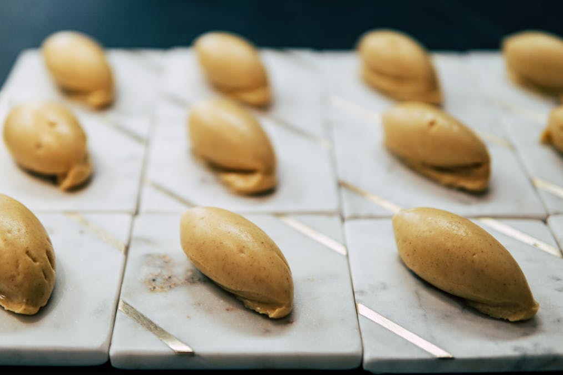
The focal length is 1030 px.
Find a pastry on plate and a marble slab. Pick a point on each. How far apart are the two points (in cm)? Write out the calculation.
Pastry on plate: at (463, 262), depth ≈ 42.2 cm
Marble slab: at (226, 314), depth ≈ 42.0 cm
Gap across the image ≈ 10.0 cm
Depth gap = 42.2 − 42.0 = 0.2 cm
Distance = √(gap across the image² + depth gap²) = √(10.0² + 0.2²) = 10.0 cm
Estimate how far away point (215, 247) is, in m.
0.424
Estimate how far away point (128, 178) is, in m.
0.495
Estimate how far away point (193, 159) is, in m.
0.510
